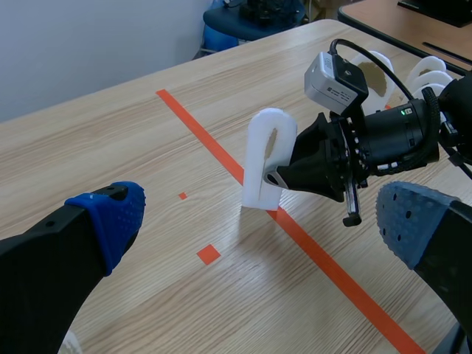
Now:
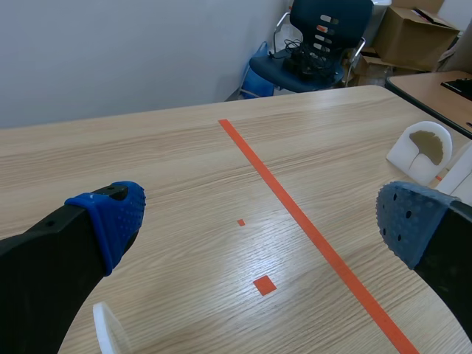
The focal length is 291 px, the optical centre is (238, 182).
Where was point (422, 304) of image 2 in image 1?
[369, 243]
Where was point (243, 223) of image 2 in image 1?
[184, 196]
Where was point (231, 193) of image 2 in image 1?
[172, 167]
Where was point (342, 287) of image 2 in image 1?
[287, 242]
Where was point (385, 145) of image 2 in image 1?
hidden
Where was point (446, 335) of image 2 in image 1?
[391, 268]
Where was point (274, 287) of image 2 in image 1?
[218, 255]
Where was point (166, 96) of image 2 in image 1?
[123, 72]
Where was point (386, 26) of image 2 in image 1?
out of view
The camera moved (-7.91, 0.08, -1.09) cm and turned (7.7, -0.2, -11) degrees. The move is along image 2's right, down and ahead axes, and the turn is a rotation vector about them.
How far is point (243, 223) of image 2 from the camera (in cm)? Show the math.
Match in image 1: (184, 196)
Lens distortion: small
With the camera's turn undone = (184, 196) rotated by (-7.7, 0.2, 11) degrees = (179, 225)
Disparity in x = 179 - 243 = -64 px
Pixels from centre = 179 - 238 = -59 px
Depth = (focal length * move right - pixels from centre * move ahead) / disparity = (291 * (-7.91) - (-59) * (-1.09)) / (-64) = (-2301.81 - 64.31) / (-64) = -2366.12 / (-64) = 37.0 cm
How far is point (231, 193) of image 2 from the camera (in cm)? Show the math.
Match in image 1: (172, 167)
Lens distortion: small
With the camera's turn undone = (172, 167) rotated by (-7.7, 0.2, 11) degrees = (173, 194)
Disparity in x = 173 - 231 = -58 px
Pixels from centre = 173 - 238 = -65 px
Depth = (focal length * move right - pixels from centre * move ahead) / disparity = (291 * (-7.91) - (-65) * (-1.09)) / (-58) = (-2301.81 - 70.85) / (-58) = -2372.66 / (-58) = 40.9 cm
